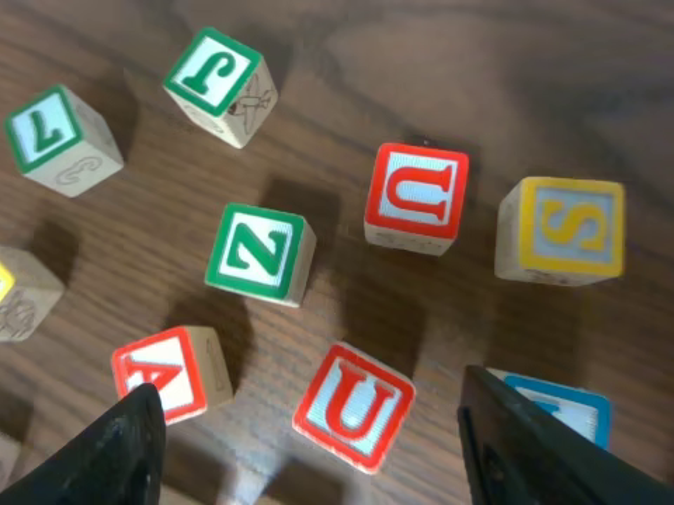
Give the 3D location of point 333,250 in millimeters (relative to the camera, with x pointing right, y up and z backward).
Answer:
(-2, 1, -183)

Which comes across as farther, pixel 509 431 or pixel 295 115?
pixel 295 115

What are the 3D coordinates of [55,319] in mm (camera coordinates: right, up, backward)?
(-122, -29, -187)

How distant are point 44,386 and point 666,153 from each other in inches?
10.37

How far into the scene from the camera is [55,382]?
0.182 m

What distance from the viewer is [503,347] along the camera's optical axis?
0.560ft

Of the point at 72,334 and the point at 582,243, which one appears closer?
the point at 582,243

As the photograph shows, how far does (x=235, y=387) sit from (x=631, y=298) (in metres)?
0.149

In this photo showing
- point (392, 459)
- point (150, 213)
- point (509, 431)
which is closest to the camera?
point (509, 431)

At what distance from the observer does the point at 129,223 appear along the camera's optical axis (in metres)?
0.192

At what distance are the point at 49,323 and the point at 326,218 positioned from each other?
5.03 inches

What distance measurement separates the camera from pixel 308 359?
175 millimetres

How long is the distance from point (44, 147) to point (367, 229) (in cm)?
13.0

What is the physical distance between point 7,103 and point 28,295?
108mm

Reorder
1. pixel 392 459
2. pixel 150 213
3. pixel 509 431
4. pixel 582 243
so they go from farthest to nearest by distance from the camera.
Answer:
pixel 150 213, pixel 392 459, pixel 582 243, pixel 509 431

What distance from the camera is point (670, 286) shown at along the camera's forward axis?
0.559ft

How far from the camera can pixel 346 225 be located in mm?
184

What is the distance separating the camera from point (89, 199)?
196 millimetres

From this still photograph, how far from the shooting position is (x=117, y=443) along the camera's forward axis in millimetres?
71

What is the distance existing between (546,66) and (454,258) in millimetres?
88

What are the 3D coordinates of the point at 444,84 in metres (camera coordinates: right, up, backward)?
(0.044, 0.070, -0.192)

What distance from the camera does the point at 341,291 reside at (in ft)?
0.589

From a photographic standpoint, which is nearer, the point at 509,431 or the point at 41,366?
the point at 509,431
